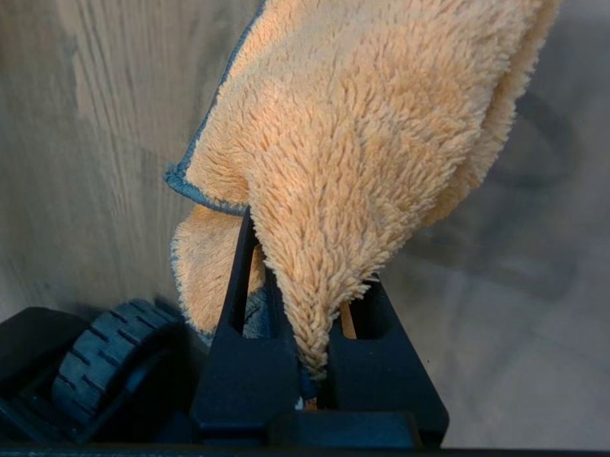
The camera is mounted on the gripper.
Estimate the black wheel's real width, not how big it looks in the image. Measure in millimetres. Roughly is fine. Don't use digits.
Fifty-seven millimetres
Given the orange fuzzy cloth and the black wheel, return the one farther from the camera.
The black wheel
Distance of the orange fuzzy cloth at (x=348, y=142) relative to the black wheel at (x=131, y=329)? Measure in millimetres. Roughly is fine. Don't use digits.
Three hundred sixty-three millimetres
